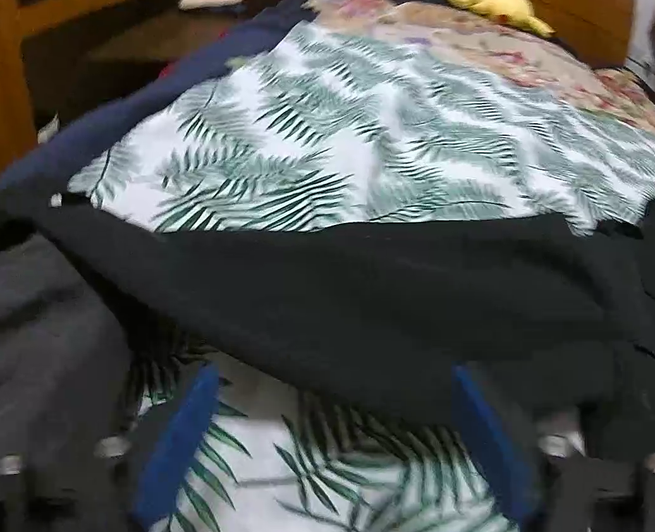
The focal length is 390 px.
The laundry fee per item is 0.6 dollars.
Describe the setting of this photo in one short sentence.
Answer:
The scene is a bed covered with patterned fabric.
Check whether the point at (550, 389) lies at a greater depth than the point at (447, 265). Return JSON.
Answer:
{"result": false}
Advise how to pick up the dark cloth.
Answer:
Pinch an edge and lift gently
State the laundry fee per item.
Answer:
0.6 dollars
Estimate the camera's range to the point at (83, 287). In centimetres, please. Round it. Return JSON.
Answer:
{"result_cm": 14}
How far apart, point to point, are the point near (341, 294) and the point at (83, 287)? In centimetres, please. Round it. Return JSON.
Answer:
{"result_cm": 12}
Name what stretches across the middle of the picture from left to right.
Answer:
A piece of black fabric
